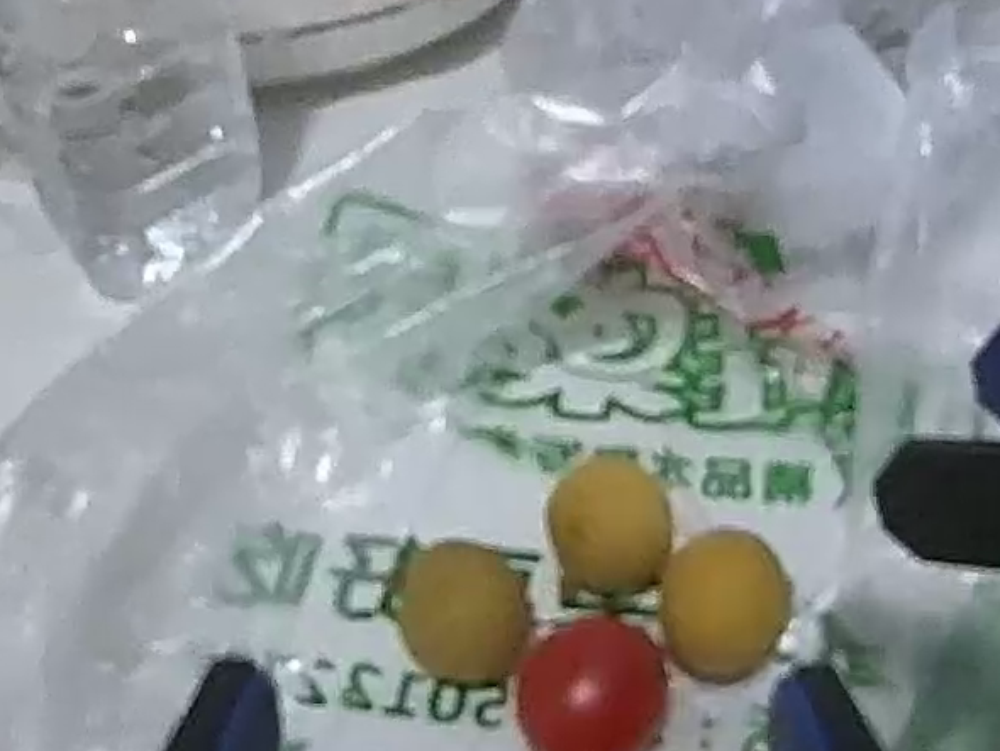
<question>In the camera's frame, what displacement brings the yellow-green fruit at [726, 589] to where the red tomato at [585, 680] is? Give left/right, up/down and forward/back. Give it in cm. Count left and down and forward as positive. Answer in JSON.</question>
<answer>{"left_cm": 2.6, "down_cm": 1.3, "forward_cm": -1.3}</answer>
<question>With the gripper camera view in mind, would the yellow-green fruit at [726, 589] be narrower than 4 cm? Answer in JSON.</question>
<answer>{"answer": true}</answer>
